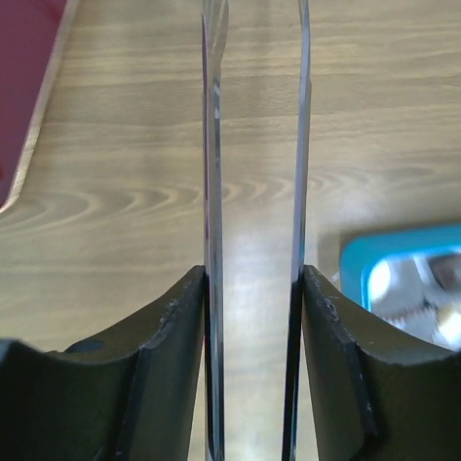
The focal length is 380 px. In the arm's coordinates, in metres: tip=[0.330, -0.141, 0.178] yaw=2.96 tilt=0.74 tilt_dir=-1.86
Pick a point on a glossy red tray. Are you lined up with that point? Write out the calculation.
Glossy red tray: pixel (2, 37)
Where the gripper would land if it went straight down: (236, 221)
Offset right in the picture: about -0.168 m
Offset up in the picture: about 0.139 m
Picture right, in the arm's axes = (cos(yaw), sin(yaw)) = (cos(2.96), sin(2.96)) = (-0.984, 0.181)
Picture up, in the arm's axes = (-sin(yaw), cos(yaw)) = (-0.181, -0.984)
Move = offset right * picture right + offset up * picture up = -0.168 * (-0.984, 0.181) + 0.139 * (-0.181, -0.984) = (0.140, -0.167) m
Target = tip + move = (0.330, -0.141) + (0.140, -0.167) = (0.470, -0.308) m
Distance to move = sqrt(0.140^2 + (-0.167)^2) = 0.218 m
Lined up (within 0.02 m)? 0.218 >= 0.02, so no
